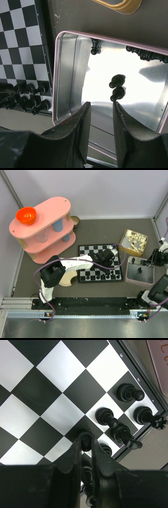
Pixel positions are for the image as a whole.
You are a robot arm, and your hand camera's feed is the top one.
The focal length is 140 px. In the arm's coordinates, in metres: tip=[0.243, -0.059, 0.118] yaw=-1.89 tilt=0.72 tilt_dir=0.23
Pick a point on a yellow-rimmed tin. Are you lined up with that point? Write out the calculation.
Yellow-rimmed tin: pixel (131, 11)
Spot straight below the gripper: (128, 82)
Gap right in the image ~ 0.002 m
Gap up in the image ~ 0.106 m
Image right, in the arm's axes = (cos(yaw), sin(yaw)) = (cos(-1.89), sin(-1.89)) = (-0.314, -0.949)
Image up, in the arm's axes = (-sin(yaw), cos(yaw)) = (0.949, -0.314)
Move = gap right * image right + gap up * image up = 0.002 * (-0.314, -0.949) + 0.106 * (0.949, -0.314) = (0.100, -0.035) m
New position = tip + move = (0.243, -0.059) + (0.100, -0.035) = (0.343, -0.094) m
Distance to move = sqrt(0.100**2 + (-0.035)**2) = 0.106 m
Lined up (within 0.02 m)? 0.106 >= 0.02, so no
